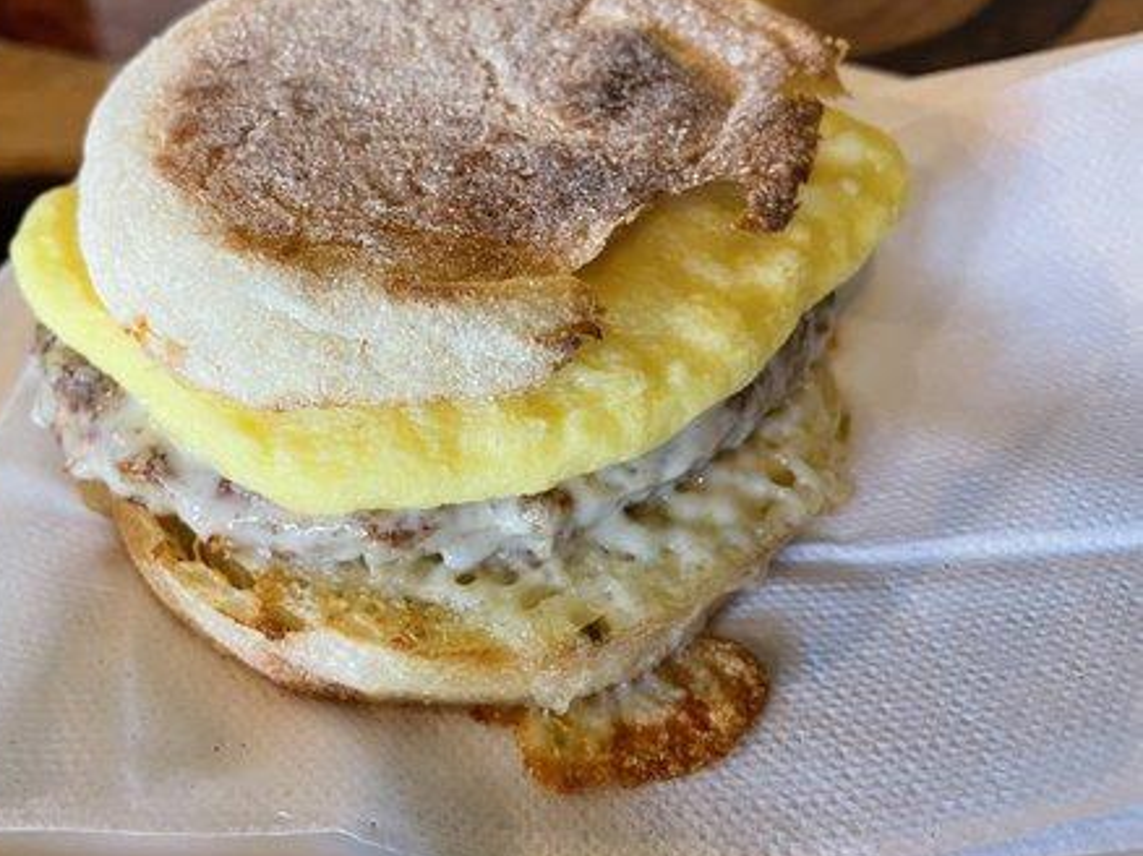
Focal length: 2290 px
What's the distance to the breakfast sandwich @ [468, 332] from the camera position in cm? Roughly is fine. 25
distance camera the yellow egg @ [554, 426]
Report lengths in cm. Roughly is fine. 25
